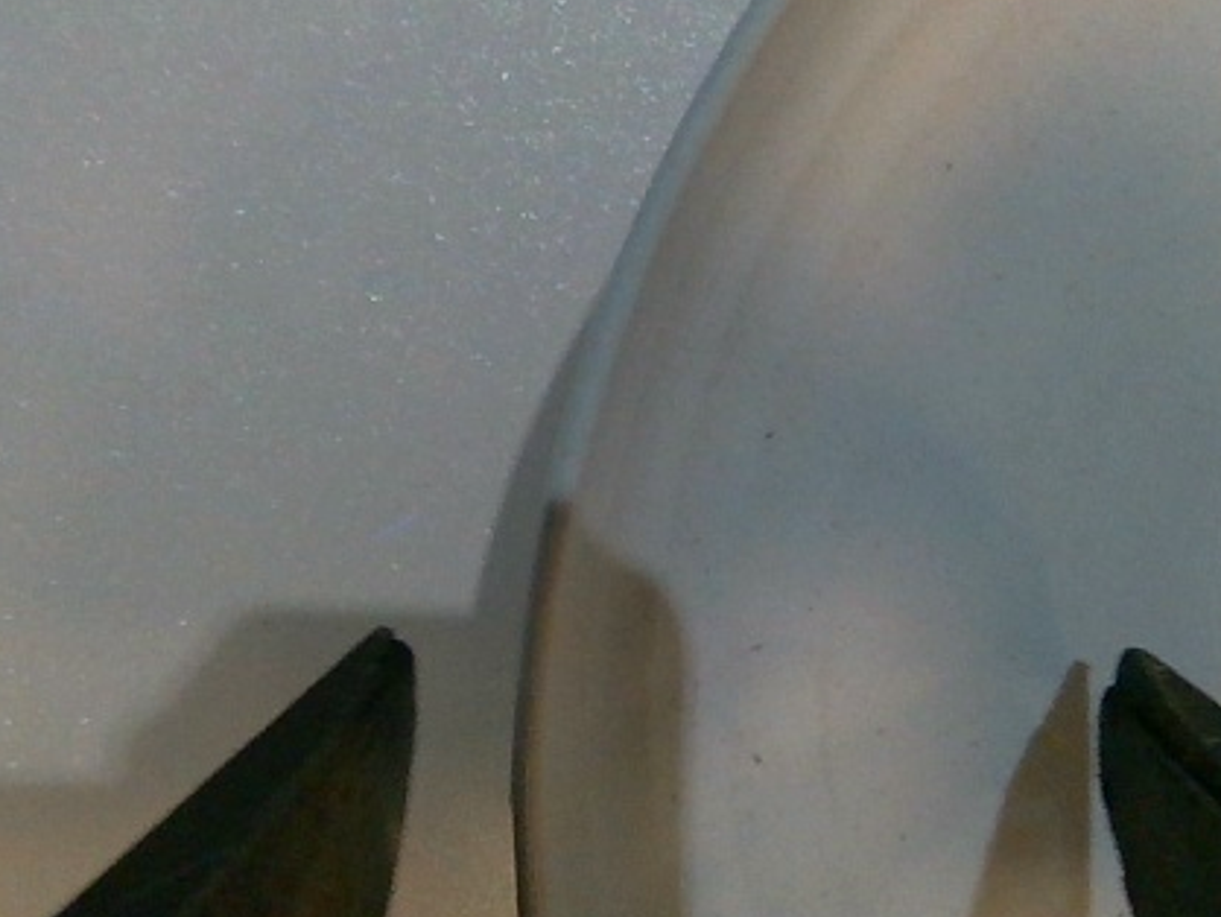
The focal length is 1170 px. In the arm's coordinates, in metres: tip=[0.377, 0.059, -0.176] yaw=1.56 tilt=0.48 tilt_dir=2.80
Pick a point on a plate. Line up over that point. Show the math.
Plate: at (1085, 246)
Spot straight below the gripper: (744, 681)
Offset right in the picture ≈ 0.031 m
Offset up in the picture ≈ 0.039 m
Picture right, in the arm's axes = (cos(yaw), sin(yaw)) = (cos(1.56), sin(1.56)) = (0.011, 1.000)
Picture up, in the arm's axes = (-sin(yaw), cos(yaw)) = (-1.000, 0.011)
Move = offset right * picture right + offset up * picture up = 0.031 * (0.011, 1.000) + 0.039 * (-1.000, 0.011) = (-0.039, 0.031) m
Target = tip + move = (0.377, 0.059) + (-0.039, 0.031) = (0.338, 0.090) m
Length of the move = sqrt((-0.039)^2 + 0.031^2) = 0.050 m
Lined up already (within 0.02 m)? 0.050 >= 0.02, so no
